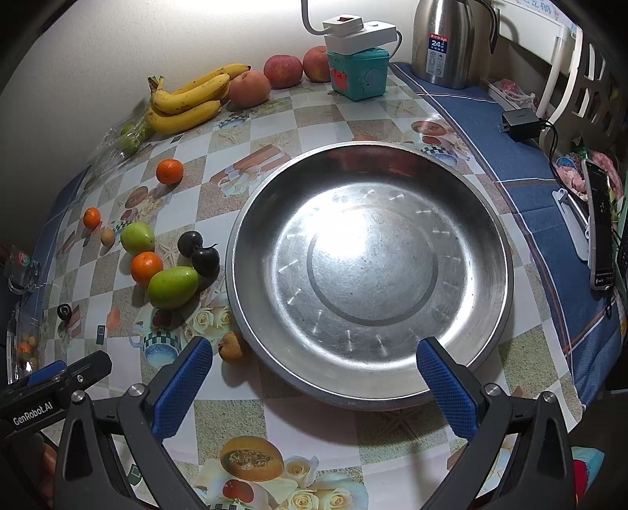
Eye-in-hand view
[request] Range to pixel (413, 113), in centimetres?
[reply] Maybe 28.0 centimetres.
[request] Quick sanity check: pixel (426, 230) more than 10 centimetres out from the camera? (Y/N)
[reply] Y.
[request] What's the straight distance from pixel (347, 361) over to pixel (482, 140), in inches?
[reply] About 13.8 inches.
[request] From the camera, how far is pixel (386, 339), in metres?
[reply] Close to 0.173 metres.
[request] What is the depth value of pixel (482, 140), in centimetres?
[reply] Looks like 24.9 centimetres.
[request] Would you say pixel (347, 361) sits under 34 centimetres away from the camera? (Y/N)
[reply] Y.
